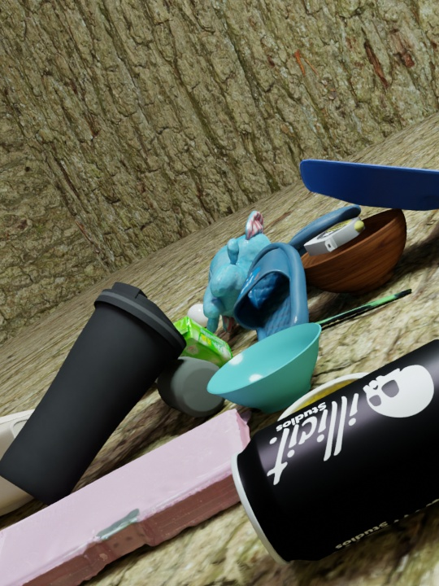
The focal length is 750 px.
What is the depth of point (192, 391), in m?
0.78
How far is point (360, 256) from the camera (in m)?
0.88
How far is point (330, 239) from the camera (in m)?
0.88
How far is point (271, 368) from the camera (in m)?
0.68
